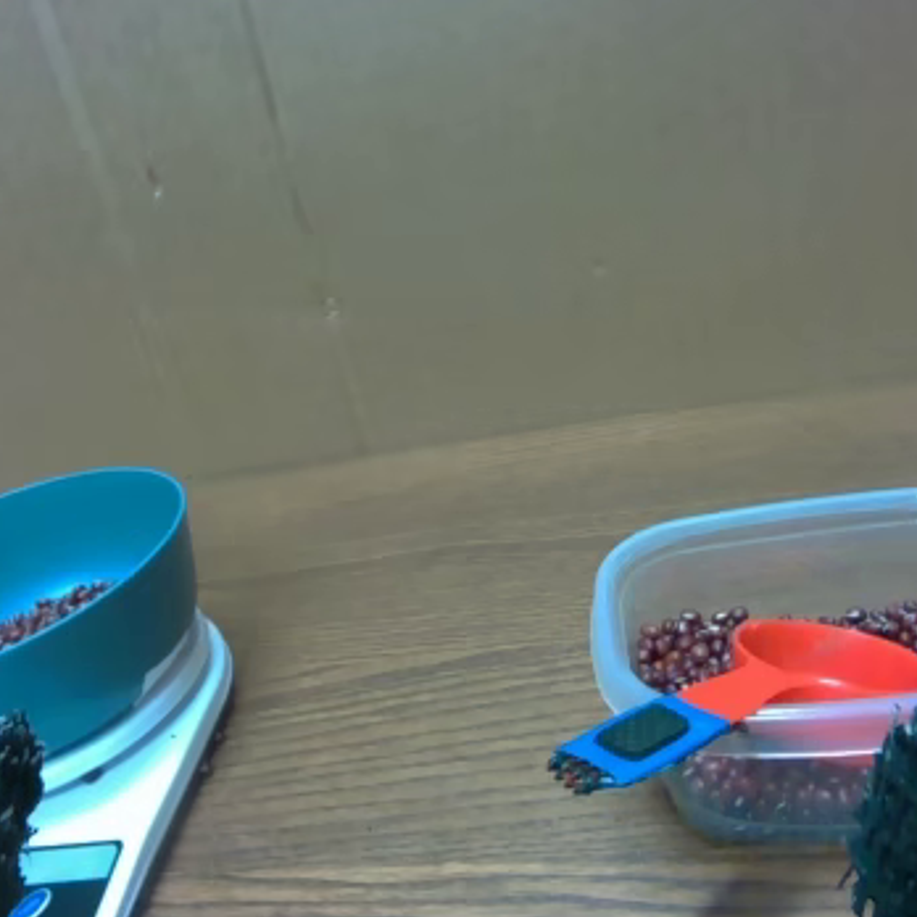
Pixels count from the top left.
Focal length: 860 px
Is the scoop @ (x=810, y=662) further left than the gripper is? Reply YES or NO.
NO

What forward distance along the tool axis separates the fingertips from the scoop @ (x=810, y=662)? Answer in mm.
157mm along the approach axis.

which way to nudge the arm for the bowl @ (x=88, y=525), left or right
Left, judging by the image.

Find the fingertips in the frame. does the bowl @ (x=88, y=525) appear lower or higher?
In the frame, the bowl @ (x=88, y=525) appears higher than the fingertips.

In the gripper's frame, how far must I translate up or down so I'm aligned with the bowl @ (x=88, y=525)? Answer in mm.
You'd move 148mm down.

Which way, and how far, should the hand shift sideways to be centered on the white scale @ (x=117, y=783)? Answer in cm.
For the white scale @ (x=117, y=783): 14.1cm left.

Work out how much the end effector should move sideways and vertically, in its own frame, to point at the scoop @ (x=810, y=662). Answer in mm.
You'd move 115mm right and 109mm down.

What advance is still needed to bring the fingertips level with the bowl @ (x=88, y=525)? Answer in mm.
Approx. 316mm.

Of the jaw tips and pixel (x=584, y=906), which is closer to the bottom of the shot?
Pixel (x=584, y=906) is closer to the bottom edge than the jaw tips.

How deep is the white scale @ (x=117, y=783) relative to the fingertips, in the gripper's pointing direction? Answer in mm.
About 187mm.

